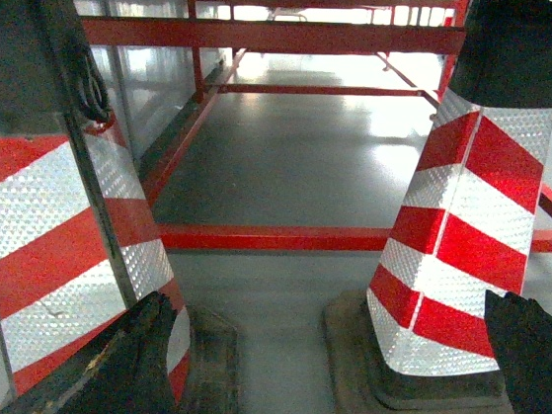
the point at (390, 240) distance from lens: 646 millimeters.
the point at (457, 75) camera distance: 477 millimeters.
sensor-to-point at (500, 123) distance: 447 millimeters.
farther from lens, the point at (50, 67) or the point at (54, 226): The point at (54, 226).
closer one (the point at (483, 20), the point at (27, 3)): The point at (27, 3).
